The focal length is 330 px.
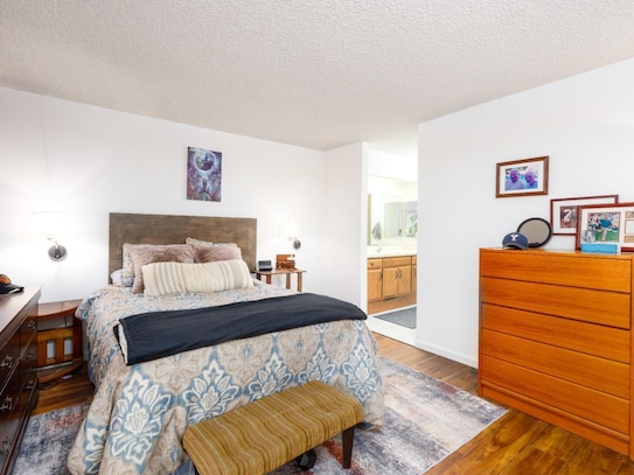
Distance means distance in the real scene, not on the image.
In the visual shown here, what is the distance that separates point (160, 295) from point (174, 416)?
4.07 feet

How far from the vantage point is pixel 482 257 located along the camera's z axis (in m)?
2.60

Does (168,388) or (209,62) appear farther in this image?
(209,62)

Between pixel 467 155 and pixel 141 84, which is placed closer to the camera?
pixel 141 84

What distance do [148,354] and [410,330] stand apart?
339 centimetres

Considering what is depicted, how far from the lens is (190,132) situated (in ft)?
11.9

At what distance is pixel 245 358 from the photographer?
5.76 ft

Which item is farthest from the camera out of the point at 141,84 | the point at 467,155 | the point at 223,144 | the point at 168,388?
the point at 223,144

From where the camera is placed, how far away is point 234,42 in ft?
6.62

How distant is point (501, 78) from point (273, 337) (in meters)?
2.52

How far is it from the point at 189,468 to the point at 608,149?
332 centimetres

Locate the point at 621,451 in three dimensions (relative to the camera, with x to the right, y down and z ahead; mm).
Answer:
(1736, 1220, 1945)

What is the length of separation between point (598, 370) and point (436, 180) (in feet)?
6.65

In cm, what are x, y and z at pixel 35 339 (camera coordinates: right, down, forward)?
(-198, 72, 228)

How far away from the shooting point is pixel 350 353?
7.08 feet

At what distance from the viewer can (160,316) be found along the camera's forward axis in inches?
74.4

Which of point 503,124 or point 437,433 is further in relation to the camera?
point 503,124

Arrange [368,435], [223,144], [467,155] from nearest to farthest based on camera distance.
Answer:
[368,435], [467,155], [223,144]

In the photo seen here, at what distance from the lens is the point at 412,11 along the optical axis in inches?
68.3

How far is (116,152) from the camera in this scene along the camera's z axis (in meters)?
3.21

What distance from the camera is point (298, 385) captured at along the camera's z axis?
1974mm

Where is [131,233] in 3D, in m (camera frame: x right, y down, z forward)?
(-1.87, -0.03, 3.26)

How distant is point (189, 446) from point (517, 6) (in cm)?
263
